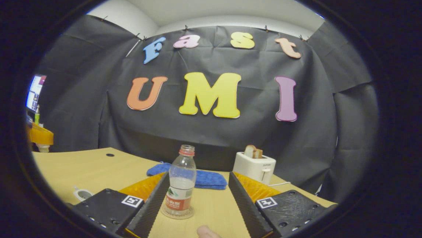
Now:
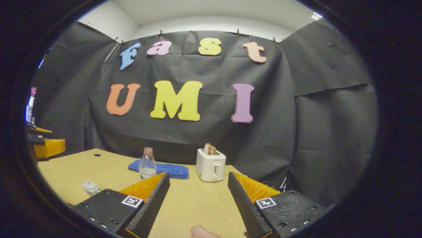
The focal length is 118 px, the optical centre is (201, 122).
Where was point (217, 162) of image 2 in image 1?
[267, 167]
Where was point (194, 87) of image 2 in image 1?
[232, 79]
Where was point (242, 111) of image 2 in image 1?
[286, 107]
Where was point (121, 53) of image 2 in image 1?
[144, 48]
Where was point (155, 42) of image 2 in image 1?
[181, 36]
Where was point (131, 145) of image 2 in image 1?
[154, 146]
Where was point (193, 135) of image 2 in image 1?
[231, 136]
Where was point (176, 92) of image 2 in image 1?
[211, 85]
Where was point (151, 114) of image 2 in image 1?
[180, 110]
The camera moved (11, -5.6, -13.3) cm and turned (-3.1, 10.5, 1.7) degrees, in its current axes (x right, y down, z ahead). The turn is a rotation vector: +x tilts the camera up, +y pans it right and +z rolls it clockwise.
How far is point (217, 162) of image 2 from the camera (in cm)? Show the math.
Match in image 1: (267, 167)
Lens distortion: too large to triangulate
Depth ≈ 57.5 cm
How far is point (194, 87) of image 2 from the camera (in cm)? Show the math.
Match in image 1: (232, 79)
Lens distortion: too large to triangulate
Depth ≈ 83.6 cm
